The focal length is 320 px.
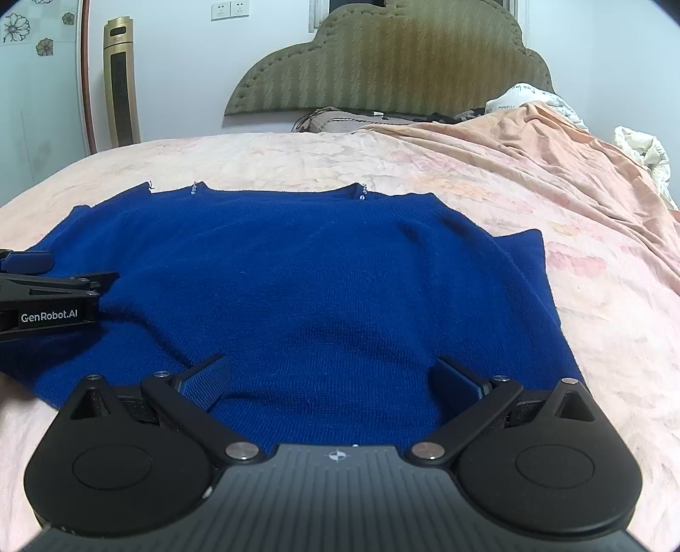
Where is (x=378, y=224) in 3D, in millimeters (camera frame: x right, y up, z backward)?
(33, 47, -242)

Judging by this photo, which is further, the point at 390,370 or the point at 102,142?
the point at 102,142

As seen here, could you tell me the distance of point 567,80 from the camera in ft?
4.21

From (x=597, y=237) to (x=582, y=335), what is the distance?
199 mm

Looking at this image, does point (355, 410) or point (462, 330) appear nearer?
point (355, 410)

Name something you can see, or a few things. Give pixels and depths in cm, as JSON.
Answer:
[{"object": "blue sweater", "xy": [306, 289], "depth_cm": 16.6}, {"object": "bed", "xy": [552, 178], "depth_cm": 38.1}]

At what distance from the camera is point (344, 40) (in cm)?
108.9

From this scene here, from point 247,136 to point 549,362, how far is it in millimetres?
662

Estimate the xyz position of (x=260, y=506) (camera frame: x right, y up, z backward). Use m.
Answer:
(-0.012, -0.036, -0.041)

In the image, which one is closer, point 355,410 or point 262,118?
point 355,410

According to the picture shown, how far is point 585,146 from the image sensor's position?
0.49 m

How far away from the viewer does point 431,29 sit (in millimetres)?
1080

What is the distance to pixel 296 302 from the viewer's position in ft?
0.52

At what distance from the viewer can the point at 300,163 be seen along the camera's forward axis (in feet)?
1.39

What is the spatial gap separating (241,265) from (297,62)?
1353 millimetres

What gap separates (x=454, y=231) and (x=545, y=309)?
103 millimetres

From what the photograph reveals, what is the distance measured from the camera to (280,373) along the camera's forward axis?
133mm

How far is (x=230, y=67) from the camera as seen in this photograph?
1.11 meters
